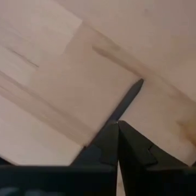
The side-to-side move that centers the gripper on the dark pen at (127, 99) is 0.021 meters to the right.
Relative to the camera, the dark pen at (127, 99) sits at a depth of 0.205 meters.
